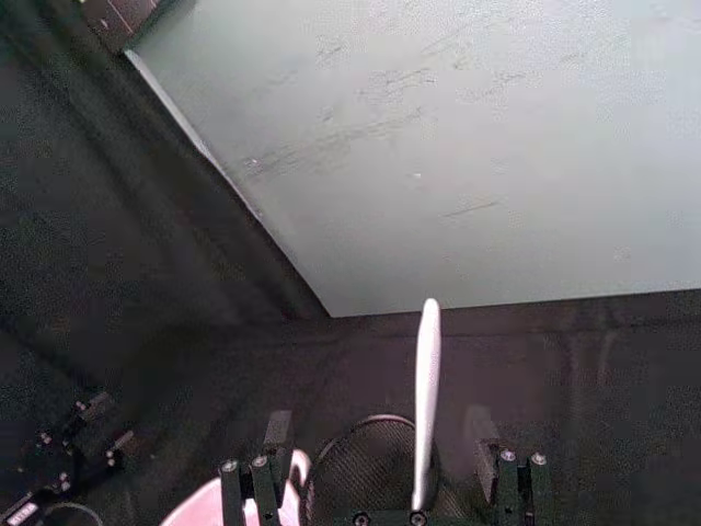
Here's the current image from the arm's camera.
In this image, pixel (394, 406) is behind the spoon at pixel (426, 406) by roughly 21.0 cm.
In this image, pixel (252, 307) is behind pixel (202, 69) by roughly 25.4 cm.
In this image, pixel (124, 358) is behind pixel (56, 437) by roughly 45.1 cm.
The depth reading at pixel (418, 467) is 22.9 cm.
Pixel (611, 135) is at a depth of 57.6 cm.
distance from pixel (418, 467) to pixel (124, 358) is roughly 85.4 cm
